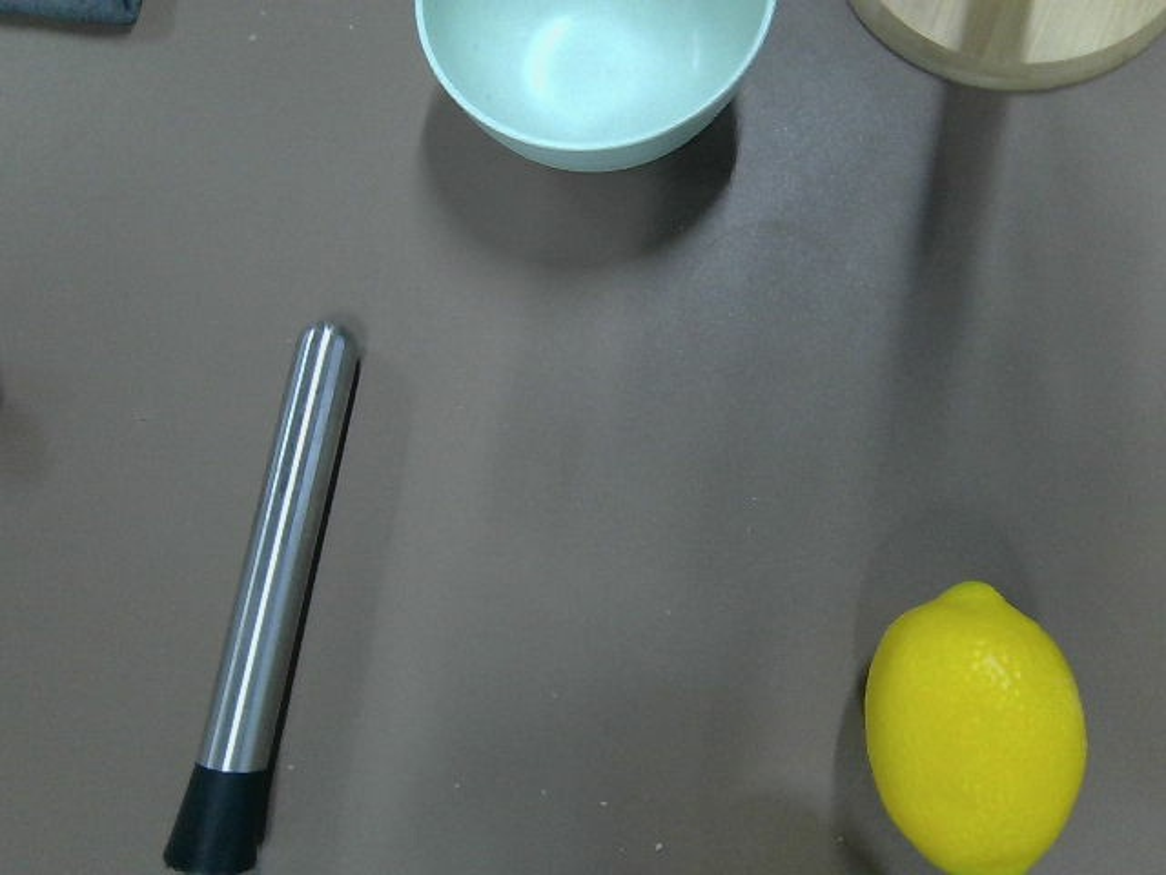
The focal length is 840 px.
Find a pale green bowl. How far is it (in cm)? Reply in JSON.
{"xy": [580, 82], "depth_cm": 36.2}
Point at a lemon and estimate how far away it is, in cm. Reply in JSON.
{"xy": [973, 702], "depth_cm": 24.8}
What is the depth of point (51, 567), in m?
0.350
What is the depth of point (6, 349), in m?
0.372
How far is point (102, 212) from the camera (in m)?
0.380
